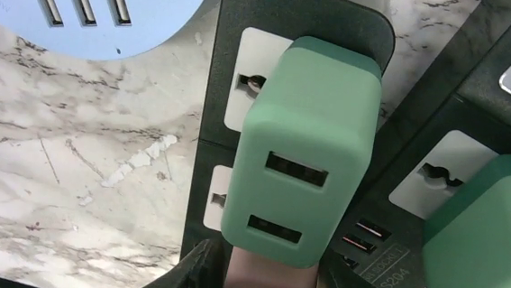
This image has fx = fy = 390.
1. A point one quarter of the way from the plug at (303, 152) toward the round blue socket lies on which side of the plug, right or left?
left
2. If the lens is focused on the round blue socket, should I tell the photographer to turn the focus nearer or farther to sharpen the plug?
nearer
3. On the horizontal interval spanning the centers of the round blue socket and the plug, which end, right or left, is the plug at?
right
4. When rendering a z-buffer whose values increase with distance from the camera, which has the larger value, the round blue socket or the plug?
the round blue socket
